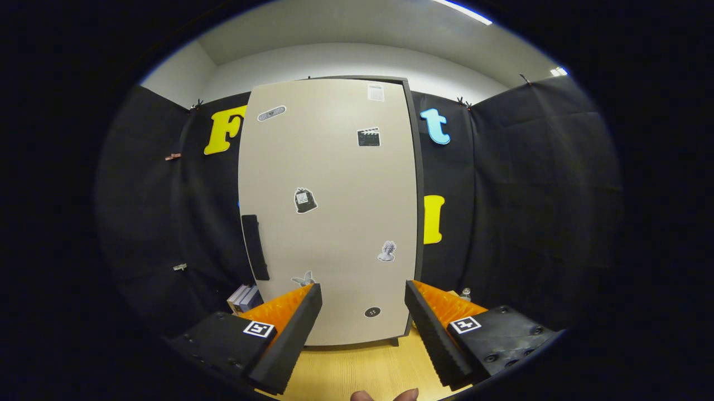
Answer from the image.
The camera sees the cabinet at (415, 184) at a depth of 315 millimetres.
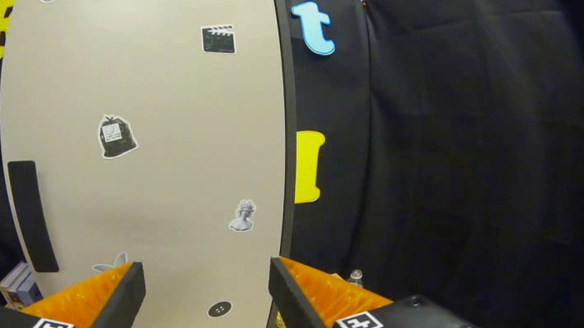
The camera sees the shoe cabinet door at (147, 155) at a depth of 244 millimetres.
